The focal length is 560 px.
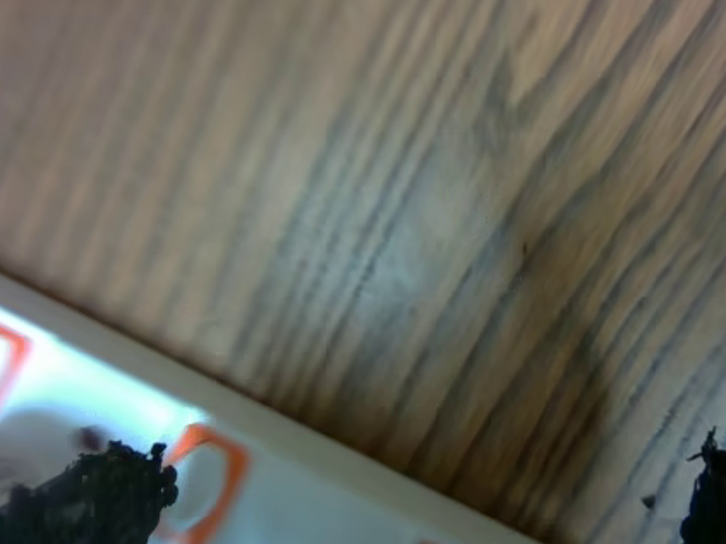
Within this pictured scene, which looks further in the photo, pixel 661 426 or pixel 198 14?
pixel 198 14

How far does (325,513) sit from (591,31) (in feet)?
0.380

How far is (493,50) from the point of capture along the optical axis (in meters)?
0.121

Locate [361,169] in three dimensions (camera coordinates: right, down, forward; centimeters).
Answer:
(0.0, -2.4, 13.0)

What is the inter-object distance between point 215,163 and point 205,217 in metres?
0.013

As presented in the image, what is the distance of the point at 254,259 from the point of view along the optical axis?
13.7 centimetres

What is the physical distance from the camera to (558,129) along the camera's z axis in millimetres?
119

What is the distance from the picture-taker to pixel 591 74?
0.116m

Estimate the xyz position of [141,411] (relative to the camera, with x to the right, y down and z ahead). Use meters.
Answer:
(-0.046, 0.029, 0.123)

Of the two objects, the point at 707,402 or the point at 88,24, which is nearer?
the point at 707,402

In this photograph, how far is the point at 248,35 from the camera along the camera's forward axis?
0.135 meters

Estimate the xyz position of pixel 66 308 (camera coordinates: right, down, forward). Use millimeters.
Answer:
(-73, 9, 148)

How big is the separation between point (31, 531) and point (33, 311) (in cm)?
8.1

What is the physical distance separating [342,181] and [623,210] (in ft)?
0.209

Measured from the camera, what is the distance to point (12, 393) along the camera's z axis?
0.416 feet

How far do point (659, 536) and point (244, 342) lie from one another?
0.105 metres

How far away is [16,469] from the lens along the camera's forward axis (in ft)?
0.342

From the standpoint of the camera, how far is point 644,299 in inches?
4.53

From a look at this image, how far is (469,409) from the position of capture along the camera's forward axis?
12.5 centimetres
